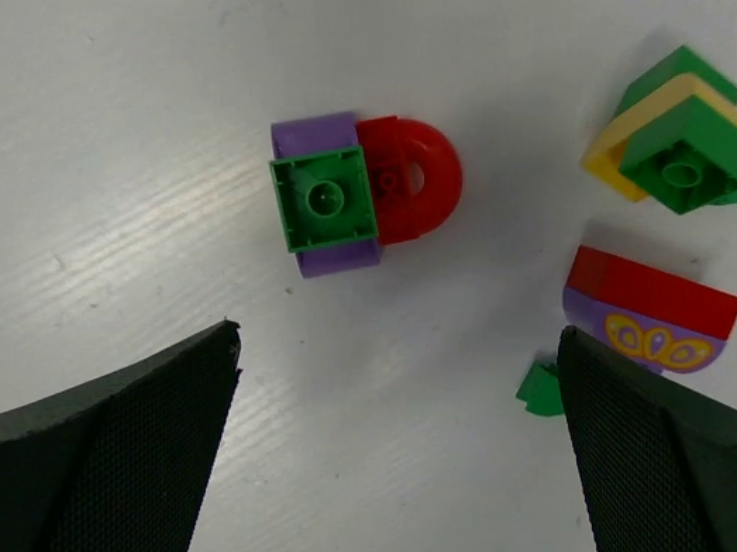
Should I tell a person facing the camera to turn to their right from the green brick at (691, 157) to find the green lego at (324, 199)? Yes
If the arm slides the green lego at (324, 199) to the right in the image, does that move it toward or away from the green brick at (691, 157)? Toward
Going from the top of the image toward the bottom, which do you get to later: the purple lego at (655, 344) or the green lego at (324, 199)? The purple lego
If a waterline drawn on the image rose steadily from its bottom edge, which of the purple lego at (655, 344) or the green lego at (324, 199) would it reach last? The green lego
